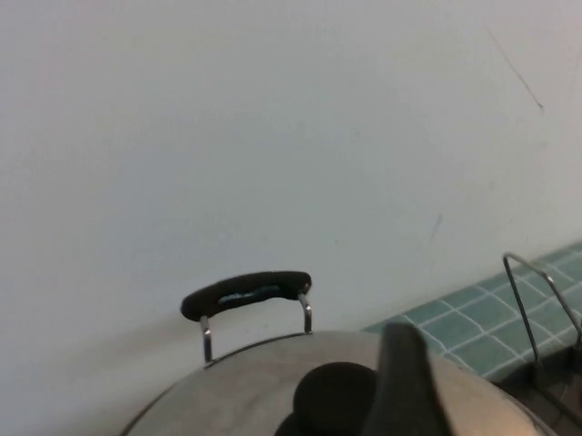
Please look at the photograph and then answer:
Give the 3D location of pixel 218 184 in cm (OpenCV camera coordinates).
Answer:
(-5.2, -3.0, 40.9)

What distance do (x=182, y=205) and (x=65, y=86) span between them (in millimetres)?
113

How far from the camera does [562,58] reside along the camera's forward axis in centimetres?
49.4

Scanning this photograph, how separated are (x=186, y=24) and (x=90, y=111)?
83 mm

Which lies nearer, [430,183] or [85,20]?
[85,20]

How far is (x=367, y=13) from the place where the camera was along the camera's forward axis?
1.293 ft

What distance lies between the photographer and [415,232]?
0.52 metres

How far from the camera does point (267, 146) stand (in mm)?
411

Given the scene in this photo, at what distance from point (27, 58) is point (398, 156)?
0.29 m

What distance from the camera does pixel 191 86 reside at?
368 millimetres

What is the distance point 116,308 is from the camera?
42.0cm

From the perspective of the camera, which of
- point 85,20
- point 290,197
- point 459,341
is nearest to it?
point 85,20

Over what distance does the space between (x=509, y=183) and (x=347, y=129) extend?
20.0 centimetres

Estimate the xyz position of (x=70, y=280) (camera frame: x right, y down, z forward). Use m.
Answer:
(-0.155, 0.039, 0.394)

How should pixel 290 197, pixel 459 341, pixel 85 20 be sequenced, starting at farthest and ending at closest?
pixel 459 341 → pixel 290 197 → pixel 85 20

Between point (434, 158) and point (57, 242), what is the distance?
12.32 inches

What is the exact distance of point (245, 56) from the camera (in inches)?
14.66

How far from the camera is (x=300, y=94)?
0.40 meters

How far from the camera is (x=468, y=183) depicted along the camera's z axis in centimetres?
51.4

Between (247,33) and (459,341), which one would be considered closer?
(247,33)

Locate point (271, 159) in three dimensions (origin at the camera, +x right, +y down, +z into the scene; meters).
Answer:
(-0.013, -0.050, 0.417)

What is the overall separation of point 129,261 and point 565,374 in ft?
1.31
